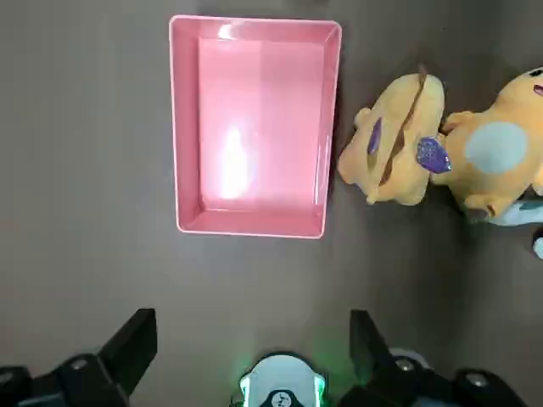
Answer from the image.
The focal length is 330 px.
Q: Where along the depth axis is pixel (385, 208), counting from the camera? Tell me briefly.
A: It's roughly 62.1 centimetres from the lens.
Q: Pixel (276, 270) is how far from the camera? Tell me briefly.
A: Looks like 66.2 centimetres.
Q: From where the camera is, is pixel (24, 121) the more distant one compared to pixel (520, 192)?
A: Yes.
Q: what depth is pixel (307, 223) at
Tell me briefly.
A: Maybe 59.3 centimetres.
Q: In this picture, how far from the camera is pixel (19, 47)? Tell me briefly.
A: Pixel (19, 47) sits about 55.9 centimetres away.
